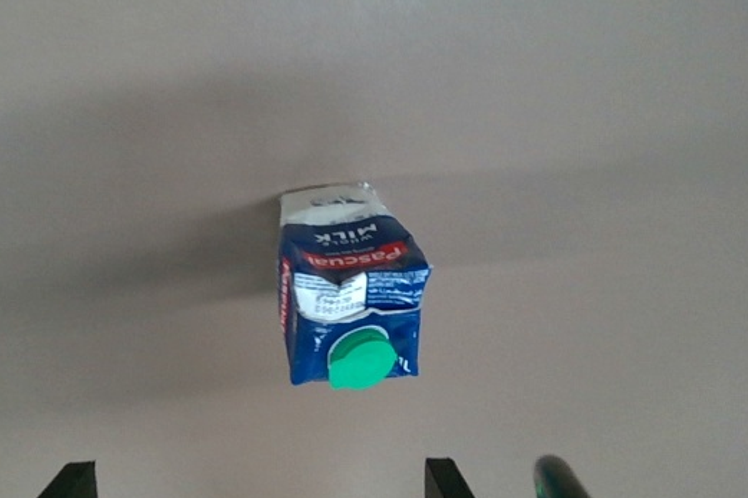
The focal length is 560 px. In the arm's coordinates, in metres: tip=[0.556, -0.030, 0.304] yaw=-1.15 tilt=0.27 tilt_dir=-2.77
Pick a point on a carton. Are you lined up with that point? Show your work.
Carton: at (349, 304)
Going straight down, the gripper lands at: (279, 257)
Offset right in the image ≈ 0.035 m
Offset up in the image ≈ 0.004 m
Image right, in the arm's axes = (cos(yaw), sin(yaw)) = (cos(-1.15), sin(-1.15)) = (0.408, -0.913)
Image up, in the arm's axes = (-sin(yaw), cos(yaw)) = (0.913, 0.408)
Move = offset right × image right + offset up × image up = 0.035 × (0.408, -0.913) + 0.004 × (0.913, 0.408) = (0.018, -0.030) m
Goal = tip + move = (0.556, -0.030) + (0.018, -0.030) = (0.574, -0.060) m
Length of the move = √(0.018² + (-0.030)²) = 0.035 m
Lined up (within 0.02 m)? 0.035 ≥ 0.02, so no
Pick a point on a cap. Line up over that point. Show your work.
Cap: at (358, 360)
Going straight down, the gripper lands at: (279, 257)
Offset right in the image ≈ 0.039 m
Offset up in the image ≈ -0.024 m
Image right, in the arm's axes = (cos(yaw), sin(yaw)) = (cos(-1.15), sin(-1.15)) = (0.408, -0.913)
Image up, in the arm's axes = (-sin(yaw), cos(yaw)) = (0.913, 0.408)
Move = offset right × image right + offset up × image up = 0.039 × (0.408, -0.913) + (-0.024) × (0.913, 0.408) = (-0.006, -0.045) m
Goal = tip + move = (0.556, -0.030) + (-0.006, -0.045) = (0.550, -0.075) m
Length of the move = √((-0.006)² + (-0.045)²) = 0.045 m
Lined up before the move (within 0.02 m)? 0.045 ≥ 0.02, so no
